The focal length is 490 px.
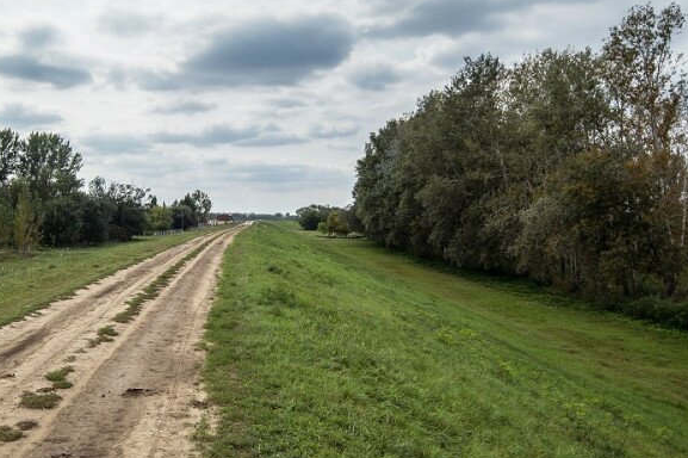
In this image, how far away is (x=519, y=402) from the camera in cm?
1271

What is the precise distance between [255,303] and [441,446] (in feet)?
27.7

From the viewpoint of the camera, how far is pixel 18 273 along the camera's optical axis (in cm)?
2311

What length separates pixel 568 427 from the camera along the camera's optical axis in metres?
12.2

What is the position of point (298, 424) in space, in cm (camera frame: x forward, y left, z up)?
(768, 77, -304)

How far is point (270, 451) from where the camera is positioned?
679 centimetres

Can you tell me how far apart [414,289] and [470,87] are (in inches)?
906

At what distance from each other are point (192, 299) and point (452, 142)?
121 feet

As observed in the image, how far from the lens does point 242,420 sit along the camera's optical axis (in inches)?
300

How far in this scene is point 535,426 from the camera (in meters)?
11.2

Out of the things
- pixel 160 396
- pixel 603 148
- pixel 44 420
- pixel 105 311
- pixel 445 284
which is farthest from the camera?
pixel 445 284

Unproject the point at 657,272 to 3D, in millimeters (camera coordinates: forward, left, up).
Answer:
(32976, -17563, -2559)

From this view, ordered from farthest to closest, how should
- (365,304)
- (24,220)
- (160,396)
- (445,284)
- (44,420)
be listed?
1. (24,220)
2. (445,284)
3. (365,304)
4. (160,396)
5. (44,420)

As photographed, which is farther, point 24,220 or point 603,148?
point 24,220

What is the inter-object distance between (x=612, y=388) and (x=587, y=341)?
7.91 metres

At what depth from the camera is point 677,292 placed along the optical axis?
107ft

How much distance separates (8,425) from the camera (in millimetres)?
6403

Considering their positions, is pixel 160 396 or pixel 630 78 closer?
pixel 160 396

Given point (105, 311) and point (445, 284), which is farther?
point (445, 284)

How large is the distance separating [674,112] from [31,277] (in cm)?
3824

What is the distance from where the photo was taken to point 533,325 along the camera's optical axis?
94.0 ft

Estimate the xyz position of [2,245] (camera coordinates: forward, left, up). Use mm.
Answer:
(61778, 48130, -2317)

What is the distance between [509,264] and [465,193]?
695 centimetres
